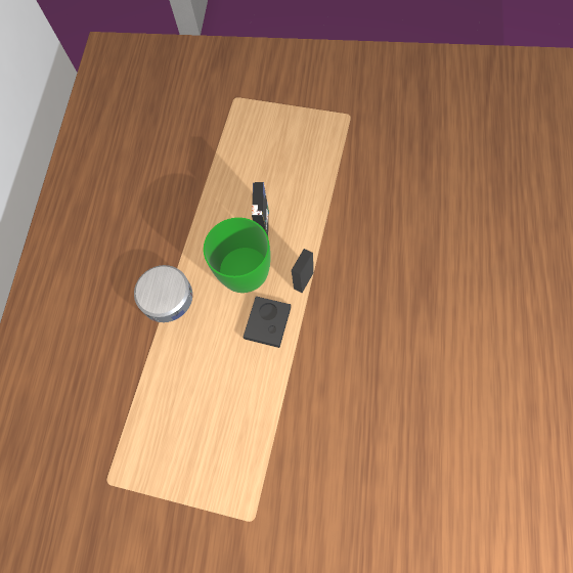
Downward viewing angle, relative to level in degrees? Approximately 68°.
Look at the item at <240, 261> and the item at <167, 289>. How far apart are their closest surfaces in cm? Approximately 4.1 cm.
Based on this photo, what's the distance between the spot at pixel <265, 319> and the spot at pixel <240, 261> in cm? Approximately 10.8 cm.
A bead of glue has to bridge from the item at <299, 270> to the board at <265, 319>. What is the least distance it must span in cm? Approximately 2.7 cm.
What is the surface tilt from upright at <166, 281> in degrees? Approximately 90°.
